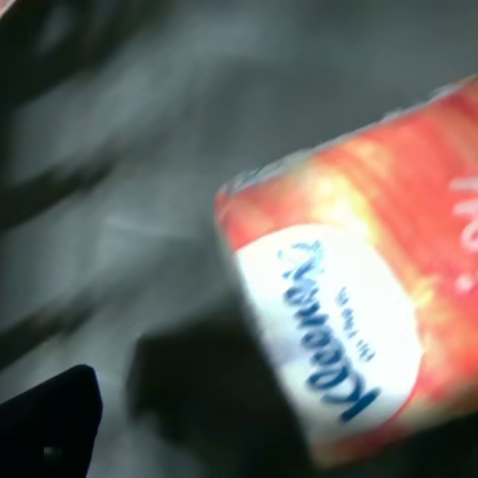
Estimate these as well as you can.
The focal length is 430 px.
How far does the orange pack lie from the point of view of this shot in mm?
67 mm

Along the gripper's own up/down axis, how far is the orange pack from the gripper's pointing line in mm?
Up by 40 mm

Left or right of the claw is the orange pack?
Right

